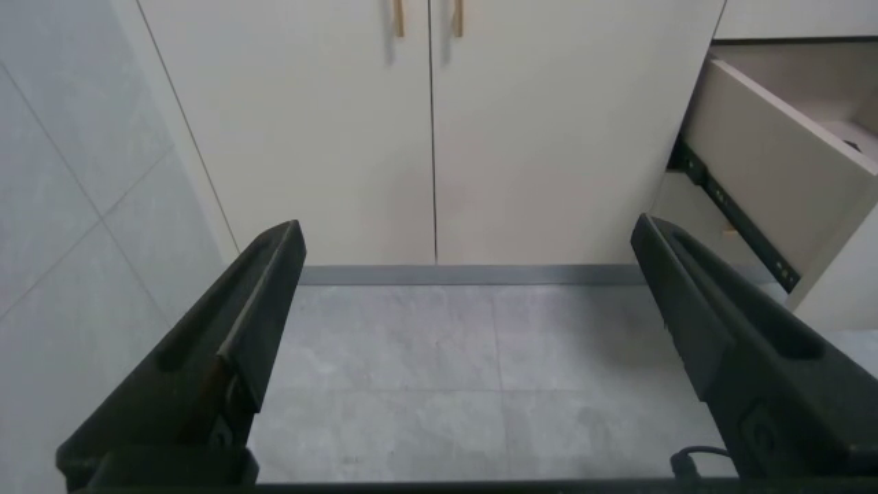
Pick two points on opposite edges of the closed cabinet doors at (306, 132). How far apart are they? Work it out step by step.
Real size ≈ 40.5 cm
Edge pixels: (191, 132), (431, 132)
Apparent size = 431 - 191 = 240 px
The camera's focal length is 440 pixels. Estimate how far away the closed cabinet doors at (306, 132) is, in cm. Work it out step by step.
Distance = focal length * real size / apparent size = 440 * 40.5 / 240 = 74.2 cm
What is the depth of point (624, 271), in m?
1.031
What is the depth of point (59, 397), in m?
0.518
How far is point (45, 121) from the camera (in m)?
0.508
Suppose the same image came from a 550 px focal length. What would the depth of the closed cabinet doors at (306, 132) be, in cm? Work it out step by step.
Distance = focal length * real size / apparent size = 550 * 40.5 / 240 = 92.8 cm
